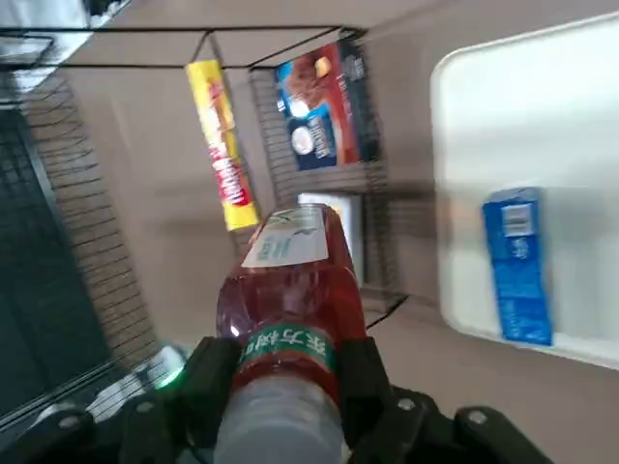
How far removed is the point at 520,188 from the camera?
1.445ft

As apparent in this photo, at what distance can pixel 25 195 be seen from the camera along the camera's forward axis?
58.90 inches

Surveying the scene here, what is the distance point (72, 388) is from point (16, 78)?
4.256ft

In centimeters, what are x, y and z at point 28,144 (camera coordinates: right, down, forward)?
(-114.2, -36.8, 149.0)

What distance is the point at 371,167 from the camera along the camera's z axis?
56.4 centimetres

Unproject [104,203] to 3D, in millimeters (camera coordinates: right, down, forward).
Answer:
(-697, -109, 1249)

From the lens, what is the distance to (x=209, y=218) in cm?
88.3

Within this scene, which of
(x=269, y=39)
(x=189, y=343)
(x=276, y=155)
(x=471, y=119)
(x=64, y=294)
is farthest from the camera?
(x=64, y=294)

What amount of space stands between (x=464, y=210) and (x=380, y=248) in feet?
0.492

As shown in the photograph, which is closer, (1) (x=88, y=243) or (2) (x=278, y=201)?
(2) (x=278, y=201)

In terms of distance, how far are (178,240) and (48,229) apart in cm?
92.7

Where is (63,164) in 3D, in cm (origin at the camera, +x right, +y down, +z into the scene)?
(-93.3, -26.7, 138.9)

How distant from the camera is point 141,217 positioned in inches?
43.65

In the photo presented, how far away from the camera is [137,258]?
1219mm

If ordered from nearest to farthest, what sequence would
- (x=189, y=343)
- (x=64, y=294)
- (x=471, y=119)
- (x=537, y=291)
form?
(x=537, y=291)
(x=471, y=119)
(x=189, y=343)
(x=64, y=294)

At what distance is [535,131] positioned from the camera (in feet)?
1.371

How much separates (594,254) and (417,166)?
232 mm

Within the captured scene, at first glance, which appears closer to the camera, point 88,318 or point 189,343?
point 189,343

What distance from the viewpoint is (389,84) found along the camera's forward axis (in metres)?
0.508

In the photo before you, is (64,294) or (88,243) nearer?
(88,243)

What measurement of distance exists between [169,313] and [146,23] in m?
0.818

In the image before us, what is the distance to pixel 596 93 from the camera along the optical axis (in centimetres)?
37.4

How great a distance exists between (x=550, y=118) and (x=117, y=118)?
102.1 cm
